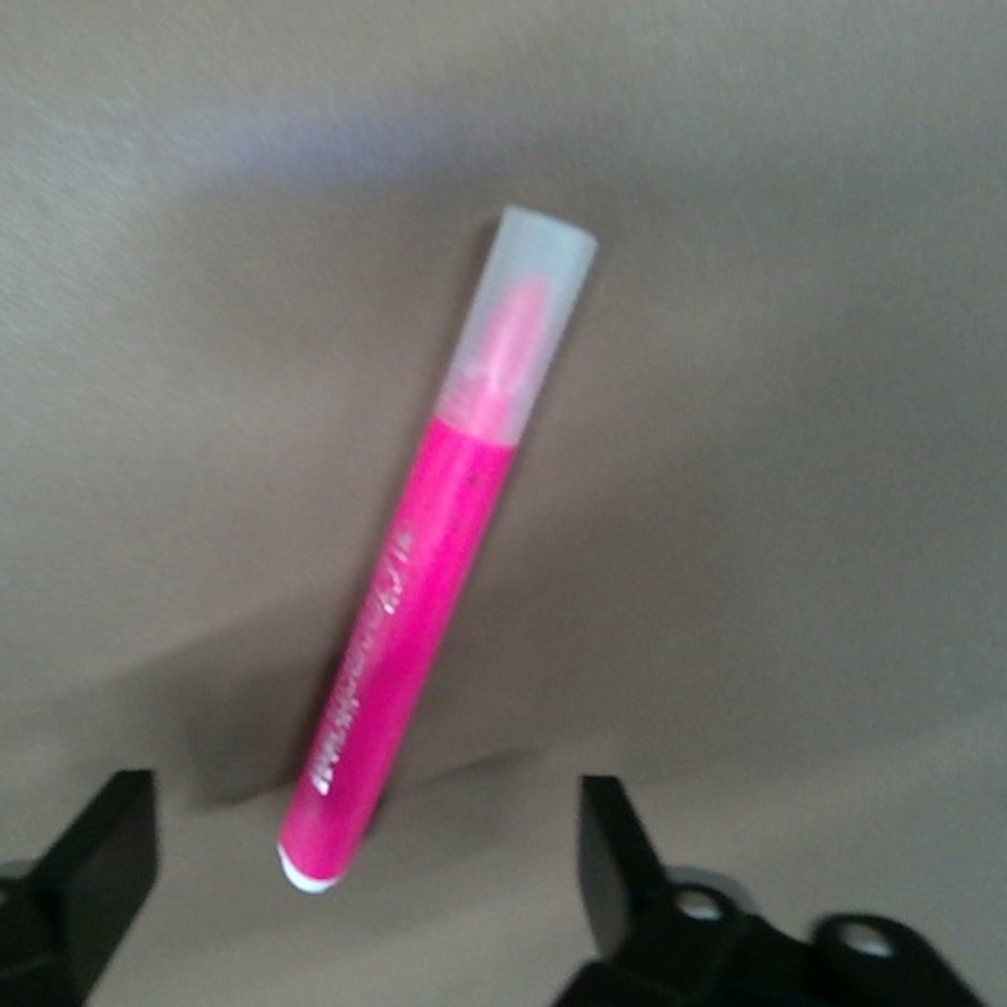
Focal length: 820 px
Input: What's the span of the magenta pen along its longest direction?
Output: ~13.2 cm
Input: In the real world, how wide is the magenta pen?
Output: ~1.5 cm
